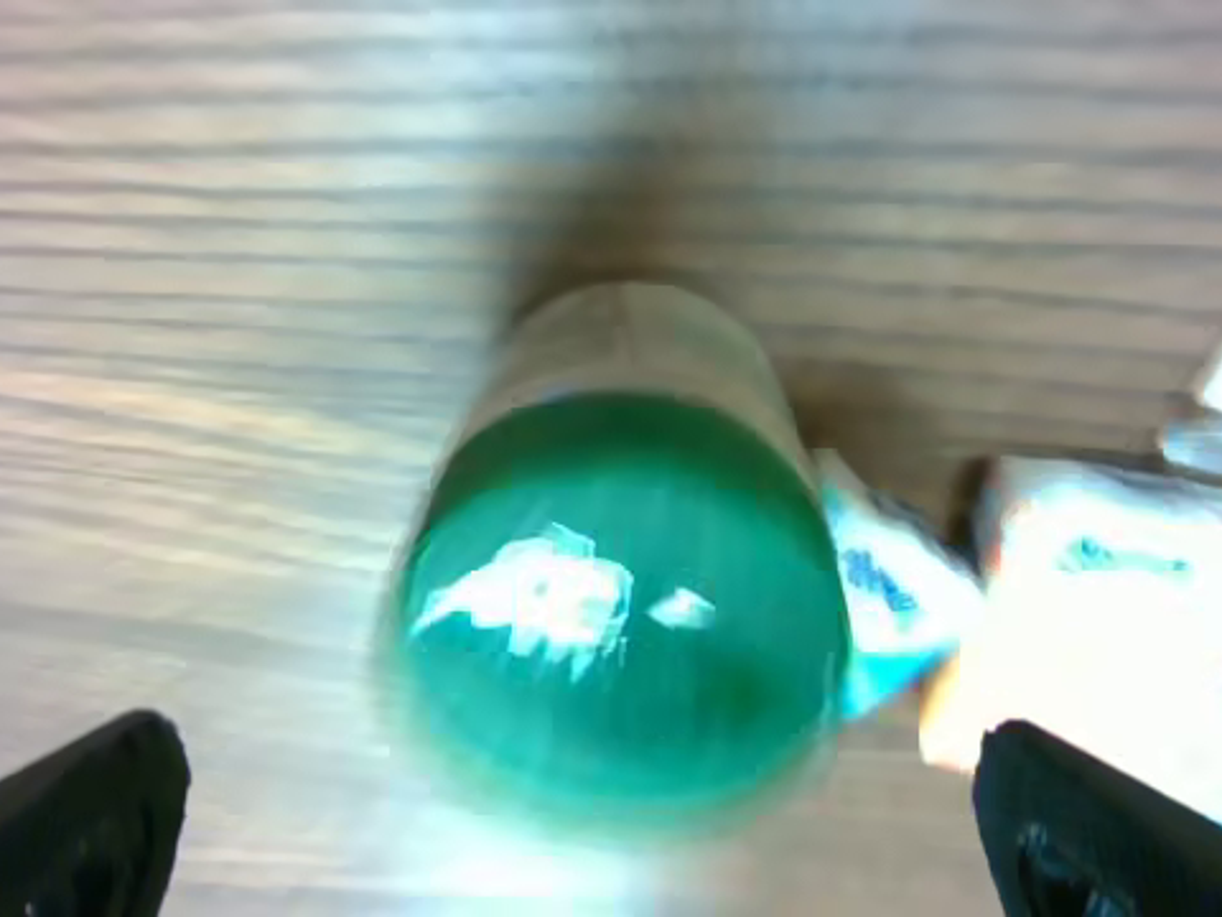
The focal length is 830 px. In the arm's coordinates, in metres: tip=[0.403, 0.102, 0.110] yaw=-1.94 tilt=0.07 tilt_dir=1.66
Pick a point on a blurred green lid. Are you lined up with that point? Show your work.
Blurred green lid: at (619, 599)
Spot straight below the gripper: (596, 627)
Offset right in the image: about 0.003 m
Offset up in the image: about 0.004 m
Image right, in the arm's axes = (cos(yaw), sin(yaw)) = (cos(-1.94), sin(-1.94)) = (-0.361, -0.933)
Image up, in the arm's axes = (-sin(yaw), cos(yaw)) = (0.933, -0.361)
Move = offset right * image right + offset up * image up = 0.003 * (-0.361, -0.933) + 0.004 * (0.933, -0.361) = (0.003, -0.004) m
Goal = tip + move = (0.403, 0.102) + (0.003, -0.004) = (0.406, 0.098) m
Distance to move = sqrt(0.003^2 + (-0.004)^2) = 0.005 m
Lined up (within 0.02 m)? 0.005 < 0.02, so yes
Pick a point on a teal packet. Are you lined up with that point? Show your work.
Teal packet: at (887, 587)
Spot straight below the gripper: (596, 627)
Offset right in the image: about 0.059 m
Offset up in the image: about -0.030 m (as if seen from straight overhead; perspective puts the point's pixel above the landing spot)
Image right, in the arm's axes = (cos(yaw), sin(yaw)) = (cos(-1.94), sin(-1.94)) = (-0.361, -0.933)
Image up, in the arm's axes = (-sin(yaw), cos(yaw)) = (0.933, -0.361)
Move = offset right * image right + offset up * image up = 0.059 * (-0.361, -0.933) + (-0.030) * (0.933, -0.361) = (-0.049, -0.044) m
Goal = tip + move = (0.403, 0.102) + (-0.049, -0.044) = (0.354, 0.058) m
Distance to move = sqrt((-0.049)^2 + (-0.044)^2) = 0.066 m
Lined up (within 0.02 m)? 0.066 >= 0.02, so no
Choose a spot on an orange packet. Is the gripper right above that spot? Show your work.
Orange packet: at (1103, 625)
Spot straight below the gripper: (596, 627)
Offset right in the image: about 0.104 m
Offset up in the image: about -0.036 m
Image right, in the arm's axes = (cos(yaw), sin(yaw)) = (cos(-1.94), sin(-1.94)) = (-0.361, -0.933)
Image up, in the arm's axes = (-sin(yaw), cos(yaw)) = (0.933, -0.361)
Move = offset right * image right + offset up * image up = 0.104 * (-0.361, -0.933) + (-0.036) * (0.933, -0.361) = (-0.071, -0.084) m
Goal = tip + move = (0.403, 0.102) + (-0.071, -0.084) = (0.332, 0.018) m
Distance to move = sqrt((-0.071)^2 + (-0.084)^2) = 0.110 m
Lined up (within 0.02 m)? 0.110 >= 0.02, so no
